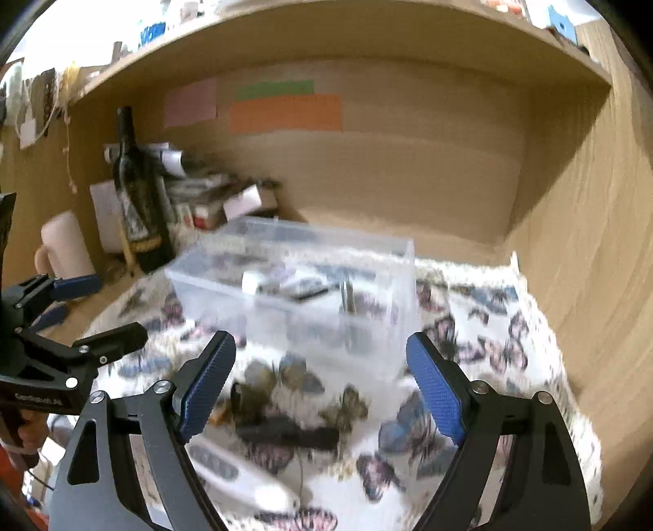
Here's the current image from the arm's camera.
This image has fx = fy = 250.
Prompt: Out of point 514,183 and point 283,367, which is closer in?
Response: Point 283,367

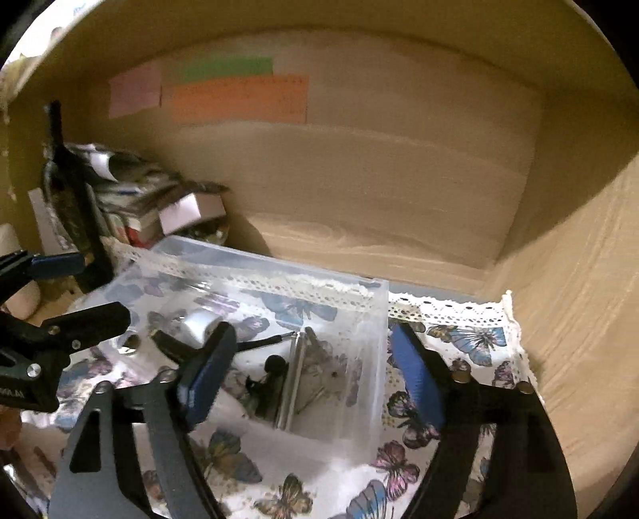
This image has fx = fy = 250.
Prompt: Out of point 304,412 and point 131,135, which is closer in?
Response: Point 304,412

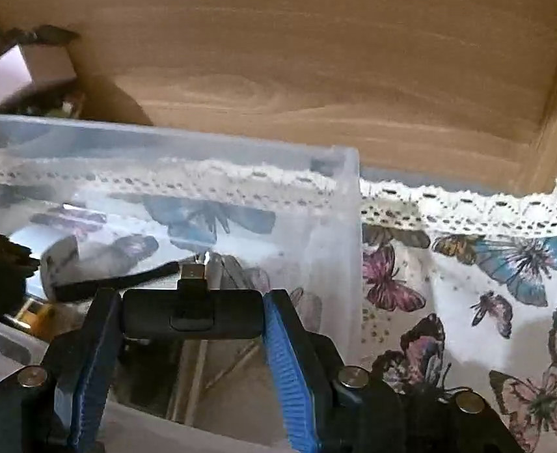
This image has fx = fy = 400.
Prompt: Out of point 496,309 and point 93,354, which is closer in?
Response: Point 93,354

